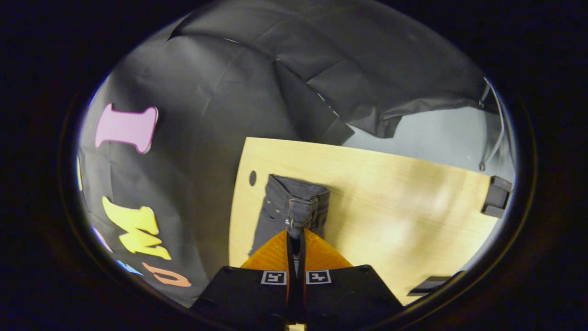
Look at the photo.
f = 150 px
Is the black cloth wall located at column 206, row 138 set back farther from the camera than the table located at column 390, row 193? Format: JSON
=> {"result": true}
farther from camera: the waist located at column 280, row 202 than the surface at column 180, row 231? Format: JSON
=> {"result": false}
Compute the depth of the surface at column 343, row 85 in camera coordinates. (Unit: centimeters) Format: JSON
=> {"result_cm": 62}
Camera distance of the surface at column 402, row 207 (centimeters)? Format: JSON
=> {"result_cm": 16}
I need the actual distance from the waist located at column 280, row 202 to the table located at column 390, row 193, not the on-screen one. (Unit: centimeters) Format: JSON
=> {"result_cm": 23}
